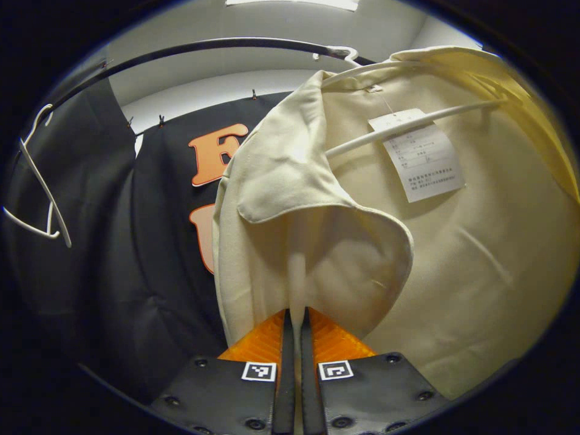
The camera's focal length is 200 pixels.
<question>Would the surface at <278, 254> be farther from the viewpoint than the surface at <254, 118>? True or false?</question>
<answer>False.</answer>
<question>Distance between the surface at <284, 348> and the surface at <203, 211> please
(Unit: cm) Leave out the unit.</question>
<answer>70.9</answer>
<question>Measure how far the surface at <254, 118> and the surface at <278, 254> are from each other. (Unit: cm) Leave out the unit.</question>
<answer>93.1</answer>
